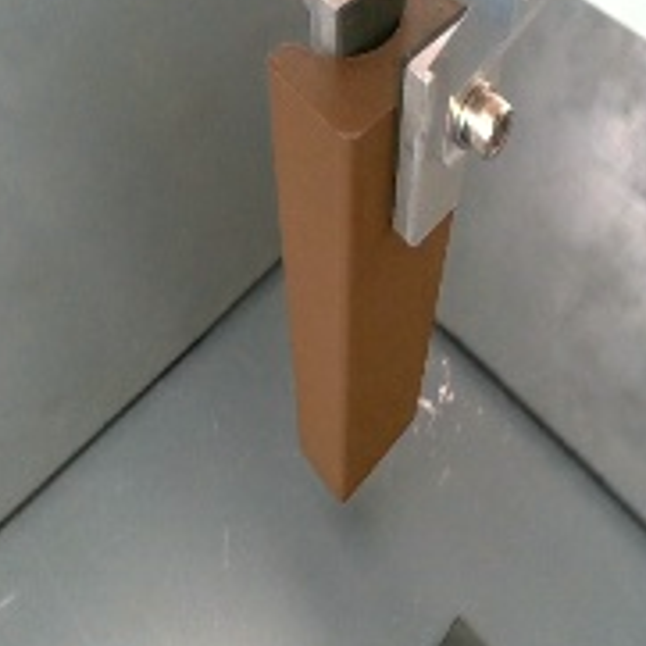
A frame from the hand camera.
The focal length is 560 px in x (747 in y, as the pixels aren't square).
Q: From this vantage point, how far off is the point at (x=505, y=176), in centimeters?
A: 36.2
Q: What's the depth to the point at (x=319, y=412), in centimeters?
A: 21.5
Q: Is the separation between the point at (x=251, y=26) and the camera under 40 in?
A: yes
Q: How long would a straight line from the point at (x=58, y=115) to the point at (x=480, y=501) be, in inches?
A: 11.8
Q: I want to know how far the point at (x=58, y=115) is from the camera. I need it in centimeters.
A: 32.0
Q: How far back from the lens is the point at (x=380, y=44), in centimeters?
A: 14.0
